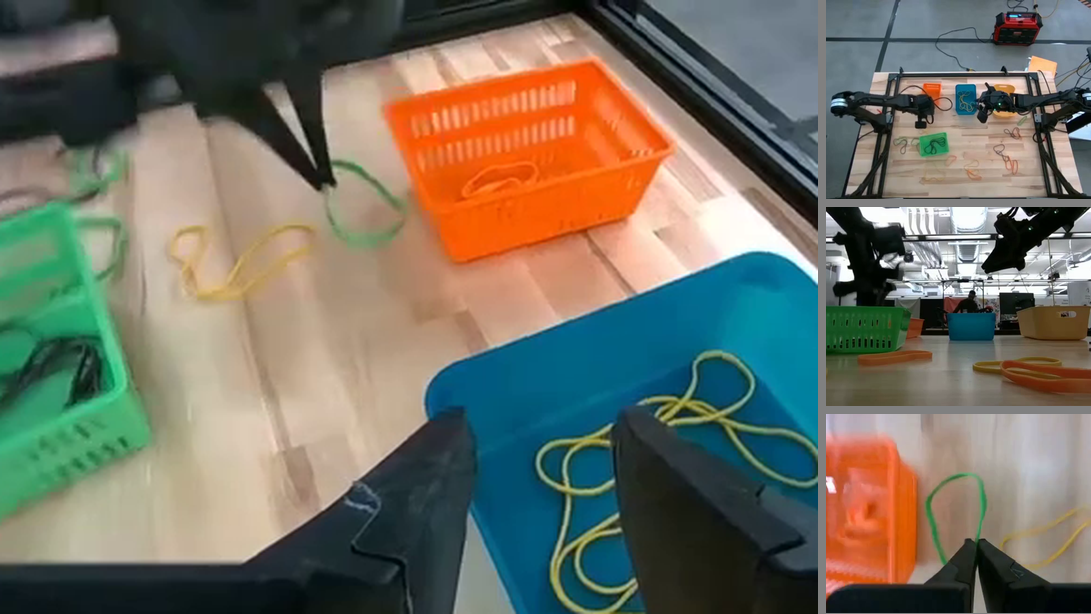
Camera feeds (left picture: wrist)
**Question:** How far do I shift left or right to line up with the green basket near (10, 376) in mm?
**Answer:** Around 275 mm left.

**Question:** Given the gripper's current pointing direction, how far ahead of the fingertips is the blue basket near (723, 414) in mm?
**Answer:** Something like 173 mm.

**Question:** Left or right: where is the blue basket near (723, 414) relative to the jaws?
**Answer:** Hmm, right.

